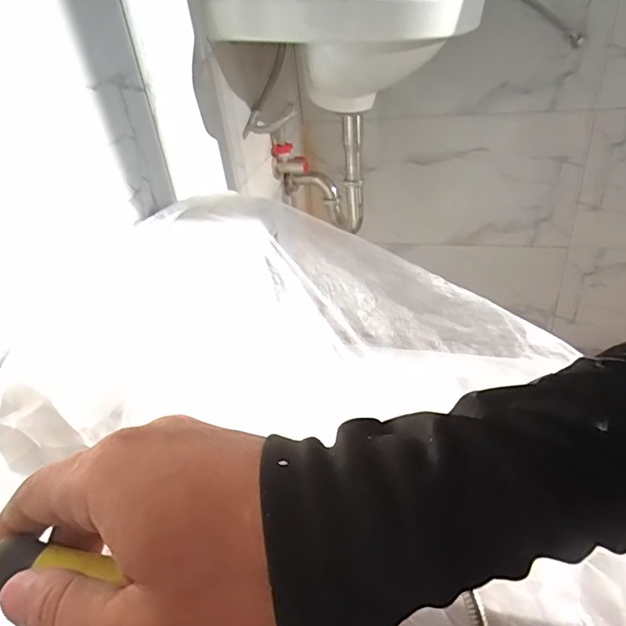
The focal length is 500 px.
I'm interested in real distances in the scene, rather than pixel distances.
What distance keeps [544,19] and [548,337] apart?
62.8 cm

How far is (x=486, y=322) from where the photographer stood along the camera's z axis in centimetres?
60.7

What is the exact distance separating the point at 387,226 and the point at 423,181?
143mm

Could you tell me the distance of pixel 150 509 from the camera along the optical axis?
0.14 meters

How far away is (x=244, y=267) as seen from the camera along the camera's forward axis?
21.23 inches

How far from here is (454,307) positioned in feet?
1.98

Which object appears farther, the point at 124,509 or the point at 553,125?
the point at 553,125

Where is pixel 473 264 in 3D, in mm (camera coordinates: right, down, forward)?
(396, -120, 1225)

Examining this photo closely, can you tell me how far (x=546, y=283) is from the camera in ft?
3.90

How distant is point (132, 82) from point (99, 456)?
0.49 metres

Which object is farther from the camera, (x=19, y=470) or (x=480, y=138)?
(x=480, y=138)

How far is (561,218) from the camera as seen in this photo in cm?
109.4

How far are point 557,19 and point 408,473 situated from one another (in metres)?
1.01

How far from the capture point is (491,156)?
42.03 inches

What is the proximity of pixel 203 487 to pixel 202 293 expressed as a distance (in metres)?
0.40

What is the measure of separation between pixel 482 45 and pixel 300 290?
2.334 feet

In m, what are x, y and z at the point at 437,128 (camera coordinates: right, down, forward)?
(0.267, -0.396, 1.070)

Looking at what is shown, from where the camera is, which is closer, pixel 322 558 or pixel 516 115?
pixel 322 558

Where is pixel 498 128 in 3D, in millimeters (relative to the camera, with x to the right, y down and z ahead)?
(385, -381, 1030)

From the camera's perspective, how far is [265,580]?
4.91 inches

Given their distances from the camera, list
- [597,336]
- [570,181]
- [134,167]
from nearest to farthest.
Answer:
[134,167] → [570,181] → [597,336]

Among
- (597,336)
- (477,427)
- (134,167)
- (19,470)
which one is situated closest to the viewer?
(477,427)

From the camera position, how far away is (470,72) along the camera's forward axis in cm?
102.9
